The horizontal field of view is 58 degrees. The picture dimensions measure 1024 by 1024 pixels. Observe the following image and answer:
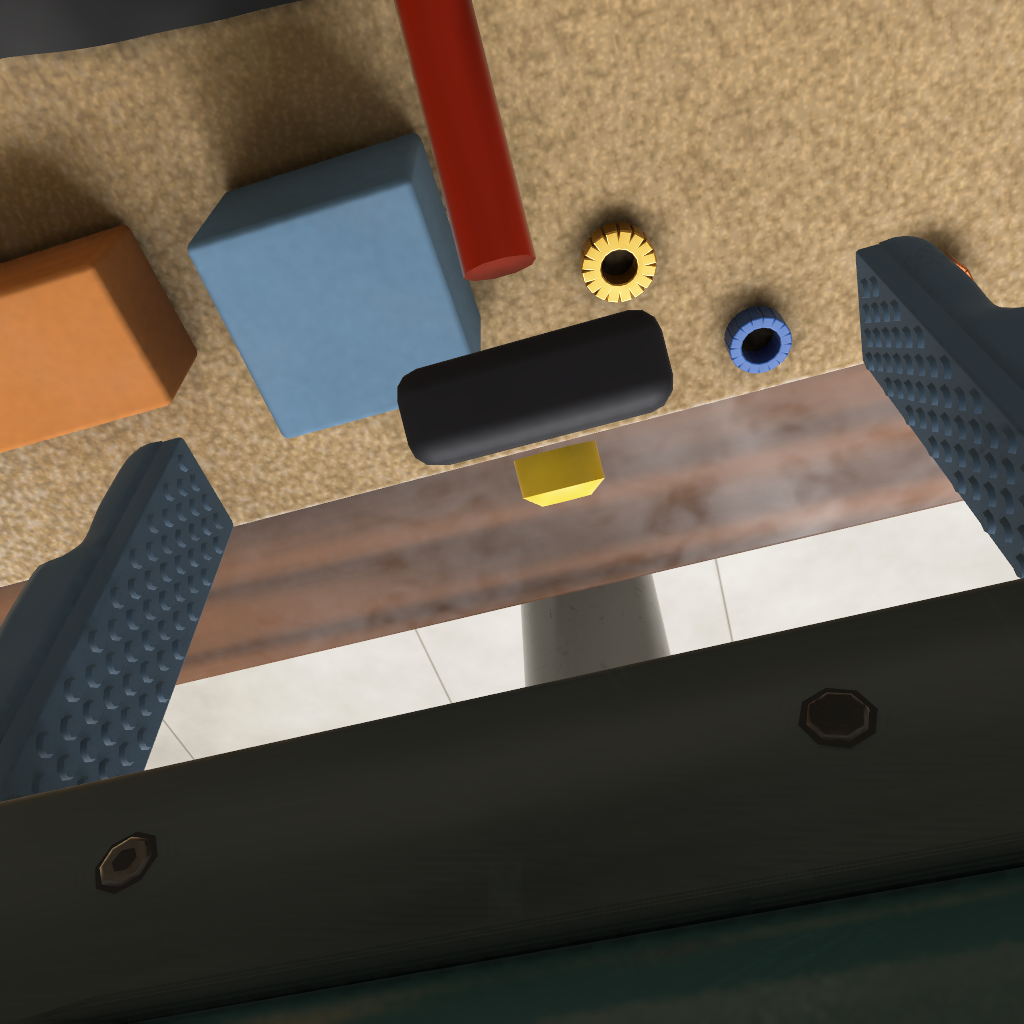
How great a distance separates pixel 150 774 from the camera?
7.2 cm

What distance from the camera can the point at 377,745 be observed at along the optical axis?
68mm

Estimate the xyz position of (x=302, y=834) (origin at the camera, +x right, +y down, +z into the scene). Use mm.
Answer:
(-14, 22, 63)

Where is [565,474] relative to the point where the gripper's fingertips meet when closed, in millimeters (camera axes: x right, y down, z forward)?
(11, 10, 56)

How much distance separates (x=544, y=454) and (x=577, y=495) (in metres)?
0.01

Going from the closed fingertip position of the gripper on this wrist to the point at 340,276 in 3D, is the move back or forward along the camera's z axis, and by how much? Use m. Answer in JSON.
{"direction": "forward", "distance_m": 0.160}

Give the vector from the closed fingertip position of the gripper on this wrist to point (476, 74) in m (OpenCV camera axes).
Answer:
(-0.008, -0.071, 0.037)

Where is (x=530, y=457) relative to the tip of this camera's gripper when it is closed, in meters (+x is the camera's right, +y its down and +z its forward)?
(0.003, 0.006, 0.058)

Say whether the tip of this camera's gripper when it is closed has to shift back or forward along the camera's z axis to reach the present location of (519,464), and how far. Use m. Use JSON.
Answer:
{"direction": "forward", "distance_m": 0.061}

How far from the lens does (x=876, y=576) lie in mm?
1473

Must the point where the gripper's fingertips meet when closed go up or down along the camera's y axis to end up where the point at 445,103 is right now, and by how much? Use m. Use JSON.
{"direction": "up", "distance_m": 0.065}

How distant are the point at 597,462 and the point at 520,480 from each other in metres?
0.02

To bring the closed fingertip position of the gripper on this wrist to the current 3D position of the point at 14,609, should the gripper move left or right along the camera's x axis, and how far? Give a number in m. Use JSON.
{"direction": "left", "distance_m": 0.068}

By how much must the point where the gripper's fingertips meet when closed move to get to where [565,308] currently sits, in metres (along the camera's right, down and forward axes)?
(0.022, -0.067, 0.234)

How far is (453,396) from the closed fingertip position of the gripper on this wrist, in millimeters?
47

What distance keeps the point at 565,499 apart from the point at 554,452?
12 millimetres

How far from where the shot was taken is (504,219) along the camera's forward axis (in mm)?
188

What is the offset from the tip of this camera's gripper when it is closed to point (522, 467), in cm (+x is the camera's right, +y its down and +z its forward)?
(0.2, 0.8, 6.1)

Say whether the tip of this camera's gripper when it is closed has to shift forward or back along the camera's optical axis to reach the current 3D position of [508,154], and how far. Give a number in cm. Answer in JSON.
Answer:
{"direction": "forward", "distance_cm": 4.1}

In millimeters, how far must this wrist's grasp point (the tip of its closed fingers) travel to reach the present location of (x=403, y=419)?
55
